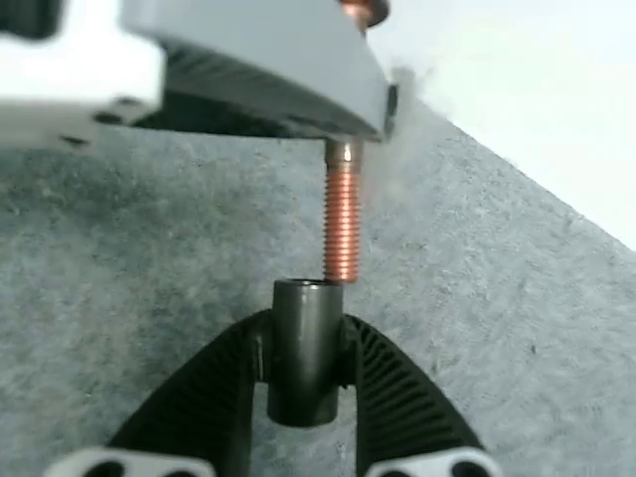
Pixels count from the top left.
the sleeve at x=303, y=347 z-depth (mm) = 112
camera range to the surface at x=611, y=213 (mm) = 414
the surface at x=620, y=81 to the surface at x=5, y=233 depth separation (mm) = 150
